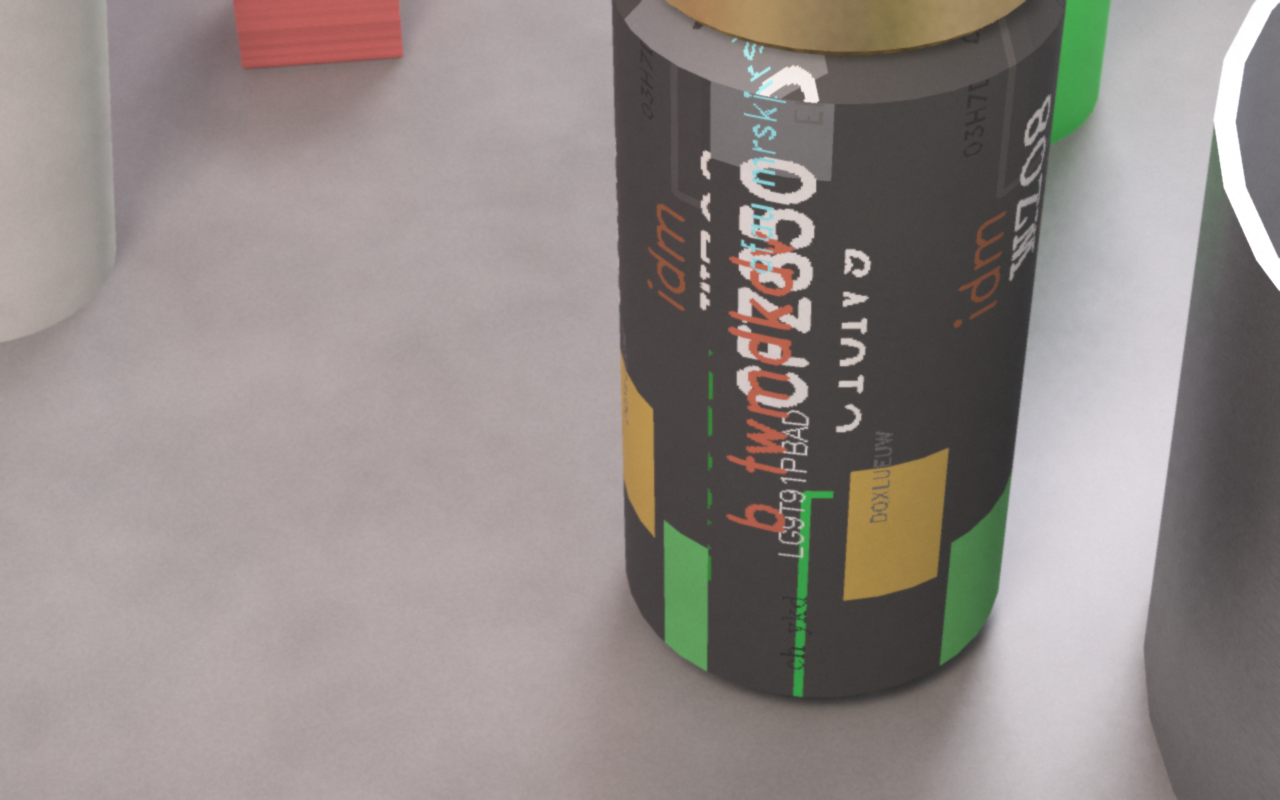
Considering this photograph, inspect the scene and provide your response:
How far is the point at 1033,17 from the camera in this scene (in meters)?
0.36

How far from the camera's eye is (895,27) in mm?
345

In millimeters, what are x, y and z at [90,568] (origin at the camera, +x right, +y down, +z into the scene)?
(-104, 32, 466)

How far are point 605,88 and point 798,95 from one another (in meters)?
0.24

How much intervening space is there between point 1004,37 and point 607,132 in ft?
0.74

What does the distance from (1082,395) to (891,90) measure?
165mm

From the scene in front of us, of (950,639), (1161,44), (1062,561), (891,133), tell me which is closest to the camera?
(891,133)

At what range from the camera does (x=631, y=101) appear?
37.4 centimetres

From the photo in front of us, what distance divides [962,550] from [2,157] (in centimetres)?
20.6

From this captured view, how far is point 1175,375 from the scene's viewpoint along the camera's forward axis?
0.50 m

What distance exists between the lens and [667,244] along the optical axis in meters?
0.38

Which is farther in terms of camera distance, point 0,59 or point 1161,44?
point 1161,44

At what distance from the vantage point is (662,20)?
0.36 meters

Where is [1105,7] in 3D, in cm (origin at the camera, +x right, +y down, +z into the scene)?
(10.6, -8.9, 55.8)

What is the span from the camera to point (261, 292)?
53.0 centimetres

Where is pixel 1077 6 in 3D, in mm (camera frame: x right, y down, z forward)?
(97, -87, 546)

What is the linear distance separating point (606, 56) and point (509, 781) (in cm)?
22.9

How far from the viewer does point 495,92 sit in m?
0.59

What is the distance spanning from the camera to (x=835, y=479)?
397 millimetres

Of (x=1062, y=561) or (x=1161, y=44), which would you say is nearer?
(x=1062, y=561)

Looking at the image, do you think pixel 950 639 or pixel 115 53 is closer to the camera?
pixel 950 639

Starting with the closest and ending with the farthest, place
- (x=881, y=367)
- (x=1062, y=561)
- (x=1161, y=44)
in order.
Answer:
(x=881, y=367) < (x=1062, y=561) < (x=1161, y=44)

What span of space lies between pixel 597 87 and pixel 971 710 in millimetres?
212
